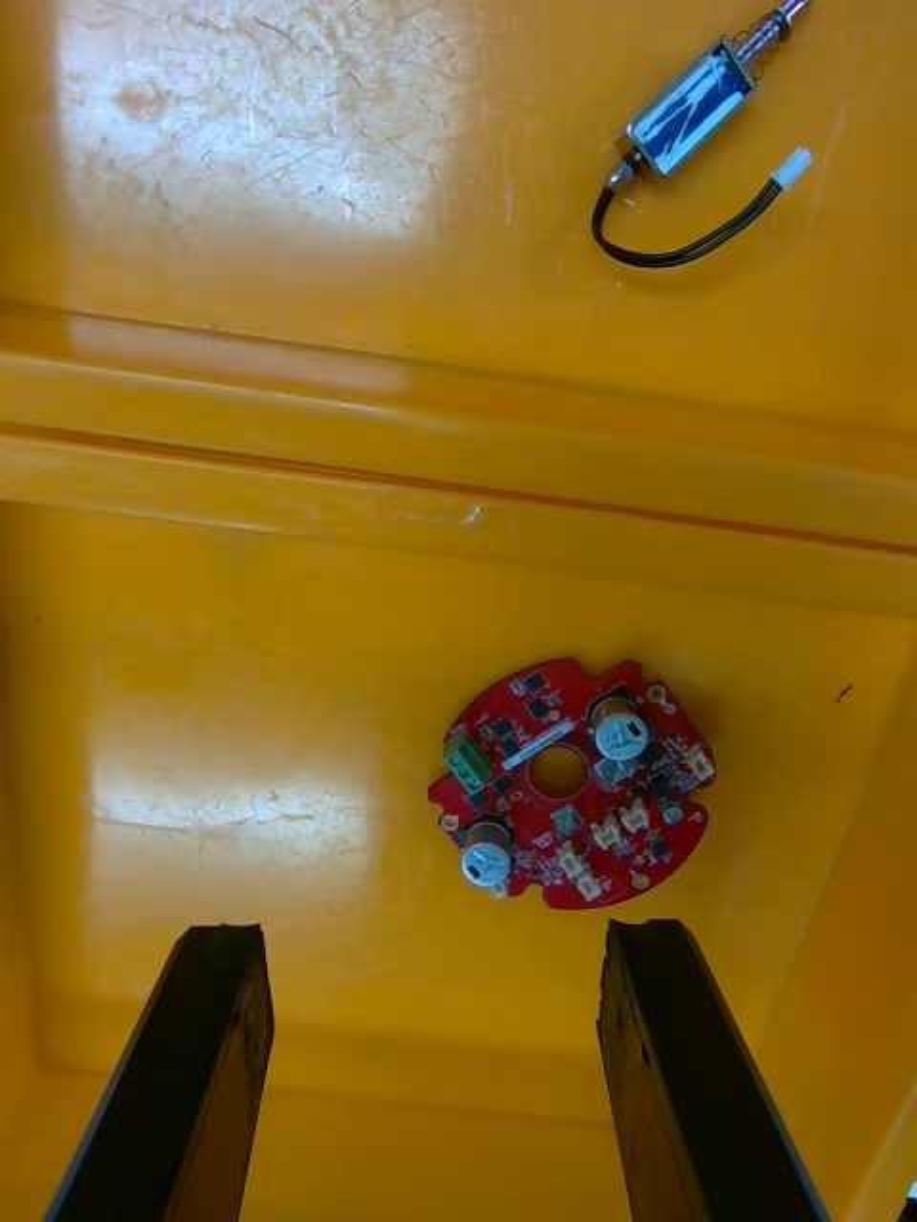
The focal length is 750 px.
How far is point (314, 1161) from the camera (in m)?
0.306
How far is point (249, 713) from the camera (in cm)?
25.7
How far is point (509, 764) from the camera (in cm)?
25.4
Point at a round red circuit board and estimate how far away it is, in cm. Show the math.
Pixel: (631, 821)
Edge pixels: (455, 845), (692, 726)
Size in the image = sqrt((692 - 455)^2 + (845 - 726)^2) = 265 px
Actual size: about 9.1 cm
Depth = focal length * actual size / size in the image = 750 * 9.1 / 265 = 25.8 cm
